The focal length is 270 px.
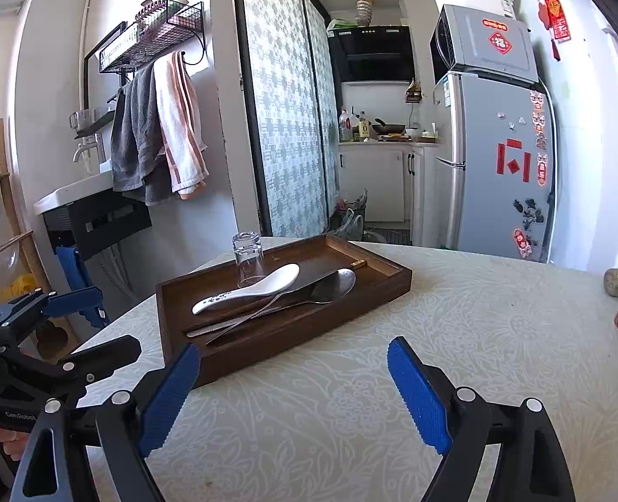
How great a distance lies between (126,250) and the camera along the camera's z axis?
0.996 m

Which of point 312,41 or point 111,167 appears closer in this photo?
point 111,167

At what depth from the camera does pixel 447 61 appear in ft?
2.107

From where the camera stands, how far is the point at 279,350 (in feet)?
0.757

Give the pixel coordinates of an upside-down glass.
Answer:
[248, 259]

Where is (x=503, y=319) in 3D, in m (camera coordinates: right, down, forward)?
(0.221, 0.072, 0.236)

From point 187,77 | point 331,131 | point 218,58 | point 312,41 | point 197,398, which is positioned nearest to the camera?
point 197,398

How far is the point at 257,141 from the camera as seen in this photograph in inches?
36.44

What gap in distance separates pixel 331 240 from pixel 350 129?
1945mm

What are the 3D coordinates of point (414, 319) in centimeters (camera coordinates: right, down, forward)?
(11.2, 7.0, 26.0)

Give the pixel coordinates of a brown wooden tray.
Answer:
[381, 291]

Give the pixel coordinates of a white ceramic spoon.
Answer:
[250, 291]

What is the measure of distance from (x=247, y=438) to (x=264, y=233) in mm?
933

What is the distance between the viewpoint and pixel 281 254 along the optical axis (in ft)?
1.310

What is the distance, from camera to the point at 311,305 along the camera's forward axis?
28.4cm

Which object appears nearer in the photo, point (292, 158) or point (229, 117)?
point (229, 117)

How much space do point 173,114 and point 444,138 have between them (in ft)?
2.858

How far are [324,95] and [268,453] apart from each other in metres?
2.136

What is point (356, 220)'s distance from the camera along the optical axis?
5.913ft

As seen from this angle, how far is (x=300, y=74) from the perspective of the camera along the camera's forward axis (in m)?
1.316
